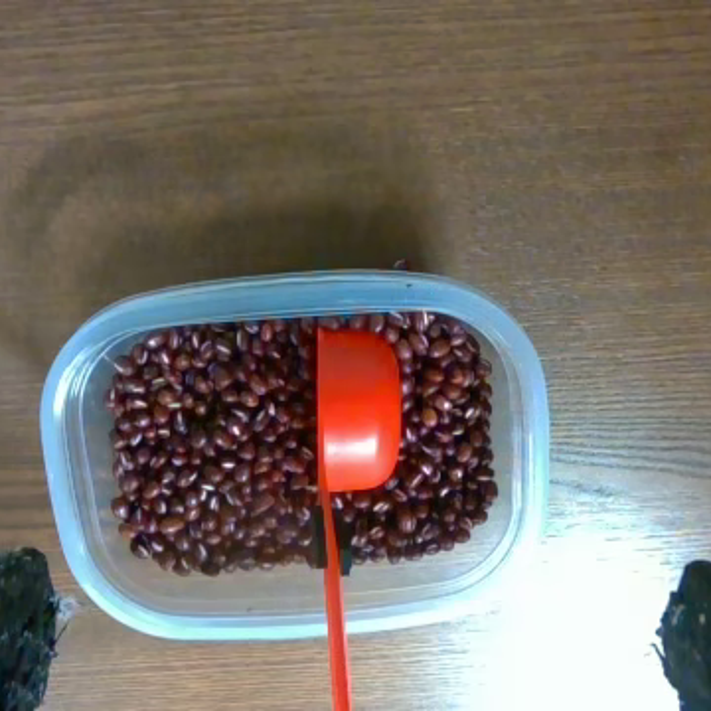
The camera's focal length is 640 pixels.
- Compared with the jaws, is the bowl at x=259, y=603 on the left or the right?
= left
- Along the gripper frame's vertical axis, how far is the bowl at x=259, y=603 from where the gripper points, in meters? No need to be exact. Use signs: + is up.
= -0.10
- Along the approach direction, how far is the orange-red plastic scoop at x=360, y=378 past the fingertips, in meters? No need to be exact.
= 0.11
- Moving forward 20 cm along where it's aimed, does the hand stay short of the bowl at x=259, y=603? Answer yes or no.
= No
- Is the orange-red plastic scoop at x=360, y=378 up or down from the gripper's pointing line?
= down
